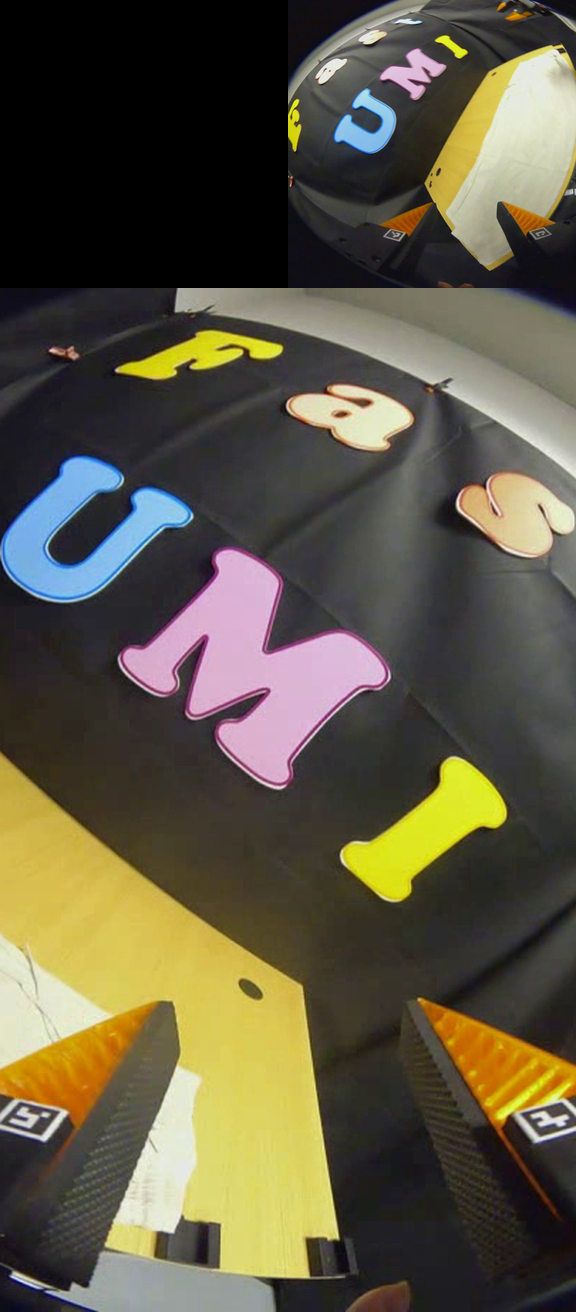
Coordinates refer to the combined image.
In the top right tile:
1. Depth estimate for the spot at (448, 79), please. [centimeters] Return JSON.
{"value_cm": 77.6}
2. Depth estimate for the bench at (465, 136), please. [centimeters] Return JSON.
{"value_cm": 67.5}
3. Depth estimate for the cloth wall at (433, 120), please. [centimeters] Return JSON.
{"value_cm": 79.4}
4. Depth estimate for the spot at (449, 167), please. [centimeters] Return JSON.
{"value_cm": 64.4}
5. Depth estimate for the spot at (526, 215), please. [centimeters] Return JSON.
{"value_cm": 7.7}
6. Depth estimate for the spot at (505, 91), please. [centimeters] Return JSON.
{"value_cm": 52.9}
